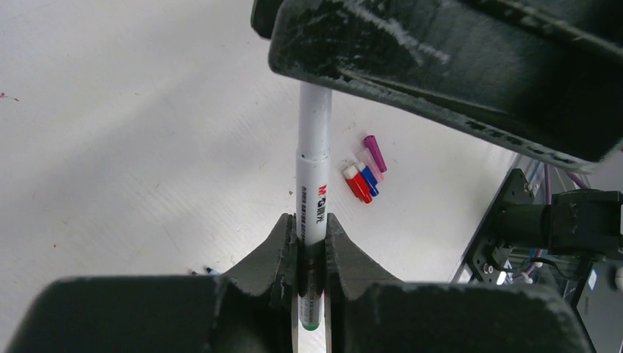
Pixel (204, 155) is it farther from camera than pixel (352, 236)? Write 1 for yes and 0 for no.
0
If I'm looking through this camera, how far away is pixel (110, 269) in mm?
210
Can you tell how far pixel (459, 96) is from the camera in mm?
64
